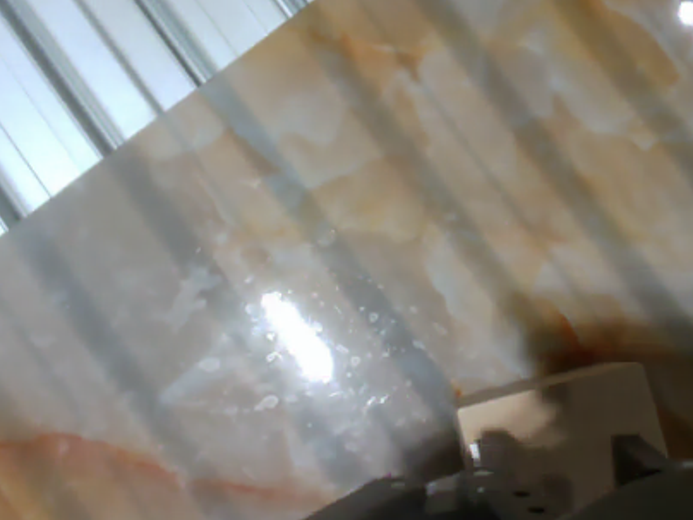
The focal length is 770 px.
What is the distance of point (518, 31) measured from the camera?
12.08 inches

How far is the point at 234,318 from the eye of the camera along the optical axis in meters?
0.303

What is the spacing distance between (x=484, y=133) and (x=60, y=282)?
172mm

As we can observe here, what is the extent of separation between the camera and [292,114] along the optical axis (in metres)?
0.310

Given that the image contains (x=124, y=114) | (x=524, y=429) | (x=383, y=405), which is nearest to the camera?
(x=524, y=429)

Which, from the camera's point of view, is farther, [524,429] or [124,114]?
[124,114]

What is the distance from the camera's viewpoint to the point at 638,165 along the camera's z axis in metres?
0.297

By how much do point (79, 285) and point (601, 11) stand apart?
0.756ft

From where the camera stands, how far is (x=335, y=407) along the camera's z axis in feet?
0.971

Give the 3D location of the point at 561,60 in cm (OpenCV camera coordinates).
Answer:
(8.6, -7.9, 30.4)

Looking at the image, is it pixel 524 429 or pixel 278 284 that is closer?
pixel 524 429

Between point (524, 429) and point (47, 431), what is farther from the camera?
point (47, 431)

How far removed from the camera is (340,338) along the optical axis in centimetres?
29.9

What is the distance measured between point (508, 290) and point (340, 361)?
7.0cm

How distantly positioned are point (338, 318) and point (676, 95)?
160mm

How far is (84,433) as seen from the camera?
30.2cm

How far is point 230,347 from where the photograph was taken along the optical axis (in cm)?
30.2

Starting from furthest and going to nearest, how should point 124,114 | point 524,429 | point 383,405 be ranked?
point 124,114
point 383,405
point 524,429

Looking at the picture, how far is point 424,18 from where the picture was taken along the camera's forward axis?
0.311 m

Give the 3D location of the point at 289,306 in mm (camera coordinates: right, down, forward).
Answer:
(-22, 18, 302)

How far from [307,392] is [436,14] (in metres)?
0.157

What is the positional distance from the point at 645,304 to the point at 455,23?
0.441ft

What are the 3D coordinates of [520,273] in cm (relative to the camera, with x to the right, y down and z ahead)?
(6.8, 0.5, 29.6)
